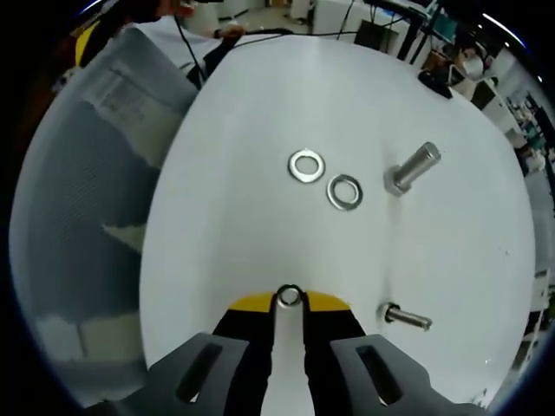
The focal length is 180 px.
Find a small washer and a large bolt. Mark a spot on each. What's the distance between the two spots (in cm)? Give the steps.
Small washer: at (307, 178), depth ~ 16.3 cm
Large bolt: at (400, 177), depth ~ 14.3 cm
Gap in the image plane ~ 8.6 cm
Depth gap = 16.3 - 14.3 = 2.0 cm
Straight-line distance = sqrt(gap in the image plane**2 + depth gap**2) = sqrt(8.6**2 + 2.0**2) = 8.8 cm
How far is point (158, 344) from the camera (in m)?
0.116
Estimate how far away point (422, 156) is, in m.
0.109
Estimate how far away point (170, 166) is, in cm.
17.0
